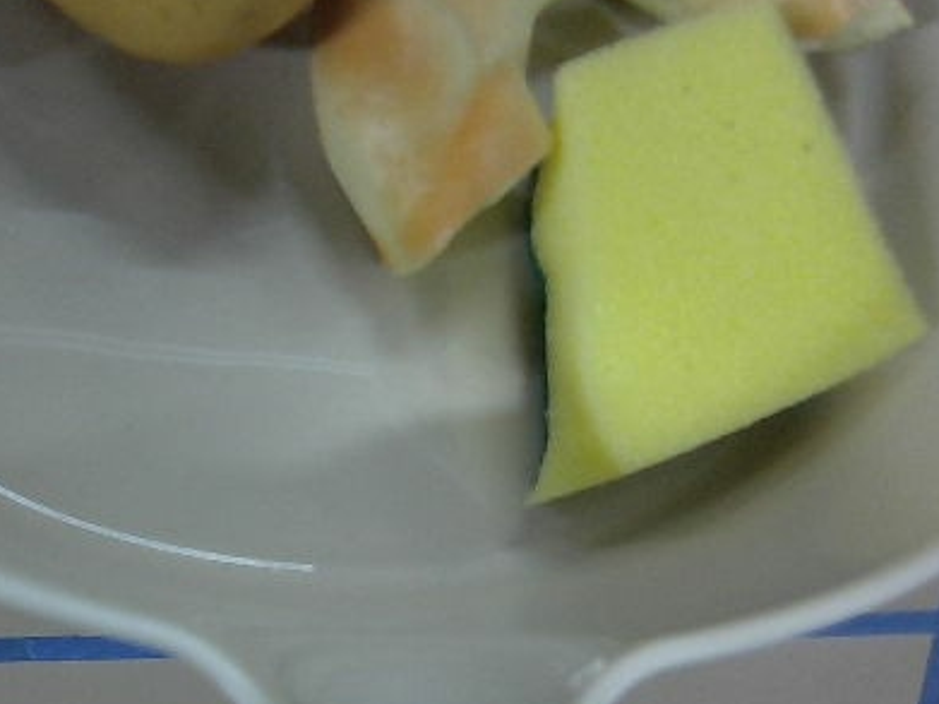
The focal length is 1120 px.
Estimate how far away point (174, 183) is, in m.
0.193
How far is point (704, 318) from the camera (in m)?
0.176
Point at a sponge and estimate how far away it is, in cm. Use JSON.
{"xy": [721, 272], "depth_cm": 17.7}
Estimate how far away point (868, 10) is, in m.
0.190
